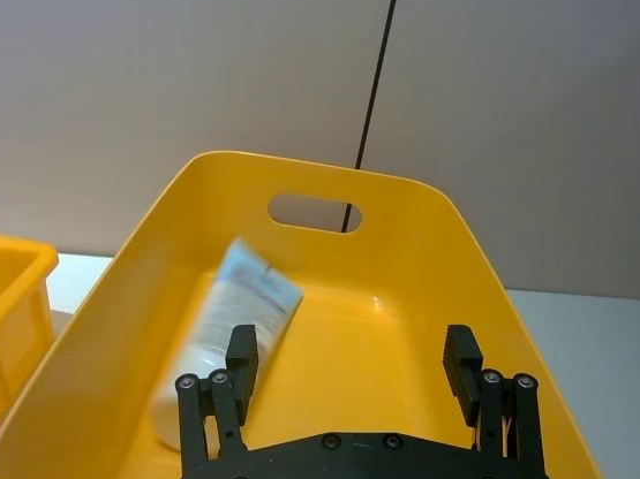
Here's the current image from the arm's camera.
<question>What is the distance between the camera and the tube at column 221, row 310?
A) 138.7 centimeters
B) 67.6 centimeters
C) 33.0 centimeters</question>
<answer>C</answer>
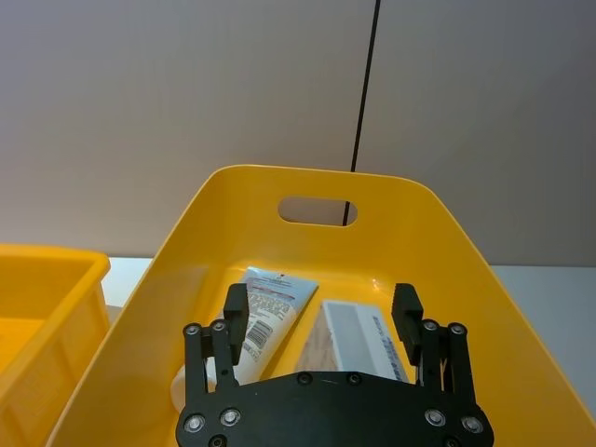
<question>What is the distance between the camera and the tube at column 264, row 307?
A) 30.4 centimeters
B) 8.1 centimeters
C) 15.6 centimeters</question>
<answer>A</answer>
